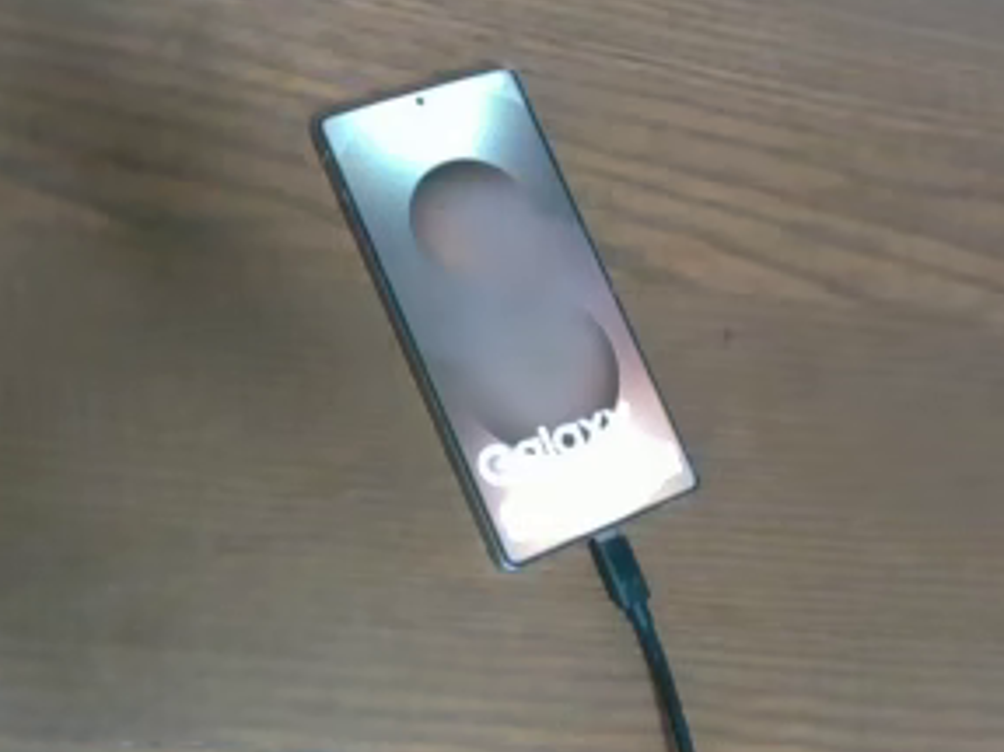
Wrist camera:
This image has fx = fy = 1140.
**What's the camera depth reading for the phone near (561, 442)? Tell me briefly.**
Approximately 37.3 centimeters.

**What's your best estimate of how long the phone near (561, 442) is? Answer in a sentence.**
I make the phone near (561, 442) about 16.1 centimeters.

